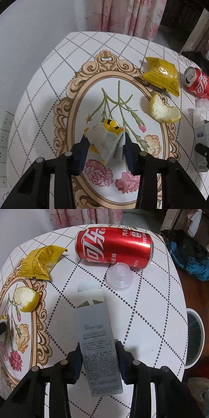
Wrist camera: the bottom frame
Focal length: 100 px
Prompt: Before I do anything, I need to know how wide the flat grey cardboard carton at (x=96, y=341) is. (in meters)
Response: About 0.034m

